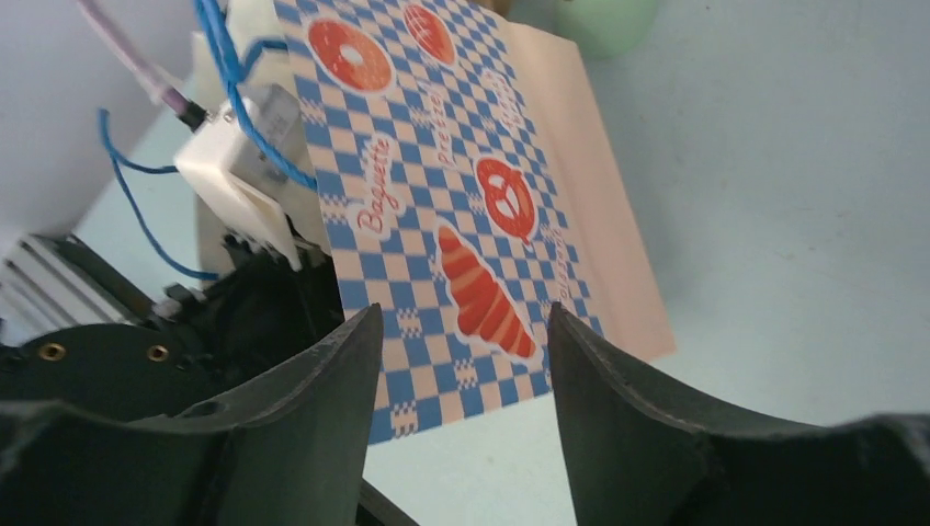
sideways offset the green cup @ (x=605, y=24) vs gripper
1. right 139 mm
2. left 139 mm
1. right 139 mm
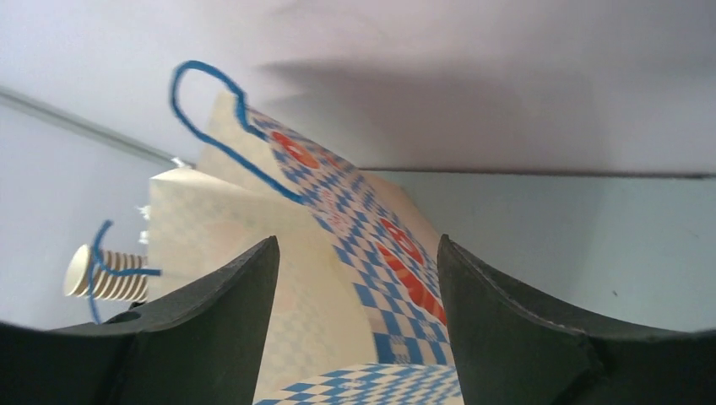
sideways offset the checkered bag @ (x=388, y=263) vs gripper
Right 19 mm.
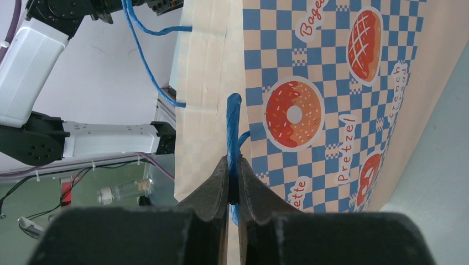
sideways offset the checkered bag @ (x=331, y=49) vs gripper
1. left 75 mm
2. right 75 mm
2. right 75 mm
